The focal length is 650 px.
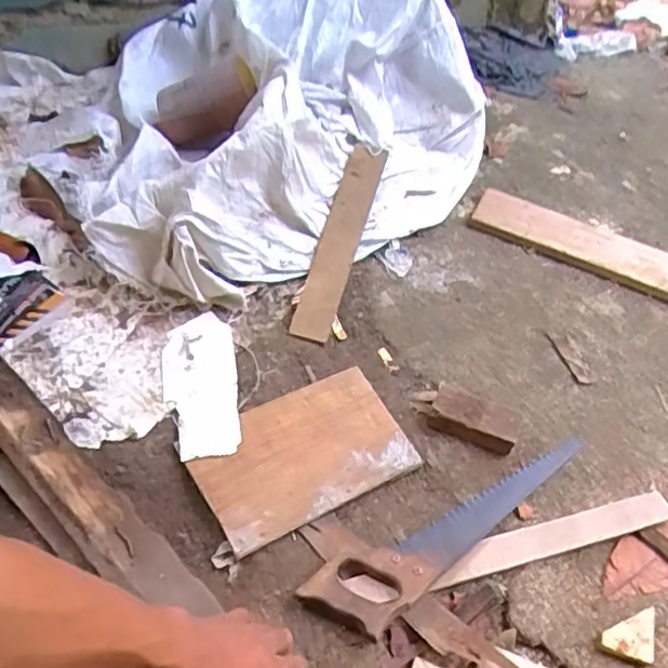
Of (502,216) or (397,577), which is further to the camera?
(502,216)

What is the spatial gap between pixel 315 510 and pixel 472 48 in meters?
1.349

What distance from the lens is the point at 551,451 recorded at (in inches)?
34.87

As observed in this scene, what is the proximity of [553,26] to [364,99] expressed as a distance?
0.812 m

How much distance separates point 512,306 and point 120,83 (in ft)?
2.714

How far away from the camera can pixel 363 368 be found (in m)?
0.959

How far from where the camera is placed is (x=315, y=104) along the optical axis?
49.87 inches

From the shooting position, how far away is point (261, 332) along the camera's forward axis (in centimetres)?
97.4

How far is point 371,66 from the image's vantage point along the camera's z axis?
1.299 m

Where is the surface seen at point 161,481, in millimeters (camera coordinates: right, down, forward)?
(-215, 184, 815)

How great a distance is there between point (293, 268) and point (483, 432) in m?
0.399

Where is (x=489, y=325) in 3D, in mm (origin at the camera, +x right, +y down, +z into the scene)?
(242, -13, 1021)

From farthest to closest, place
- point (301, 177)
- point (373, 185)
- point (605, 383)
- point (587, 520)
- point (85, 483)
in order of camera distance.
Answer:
1. point (373, 185)
2. point (301, 177)
3. point (605, 383)
4. point (587, 520)
5. point (85, 483)

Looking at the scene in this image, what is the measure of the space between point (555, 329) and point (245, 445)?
0.523 metres

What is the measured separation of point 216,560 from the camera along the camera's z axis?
76.0 centimetres

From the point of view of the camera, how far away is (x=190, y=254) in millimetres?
918

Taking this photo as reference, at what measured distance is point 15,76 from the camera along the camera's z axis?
126.8 cm

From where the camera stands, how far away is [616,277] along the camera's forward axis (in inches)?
43.28

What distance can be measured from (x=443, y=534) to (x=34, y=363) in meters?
0.589

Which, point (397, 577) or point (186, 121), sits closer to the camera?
point (397, 577)

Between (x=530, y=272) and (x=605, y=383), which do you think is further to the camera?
(x=530, y=272)

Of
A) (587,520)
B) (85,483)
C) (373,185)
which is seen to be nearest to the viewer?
(85,483)

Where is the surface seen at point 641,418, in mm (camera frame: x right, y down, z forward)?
(438, 121, 932)
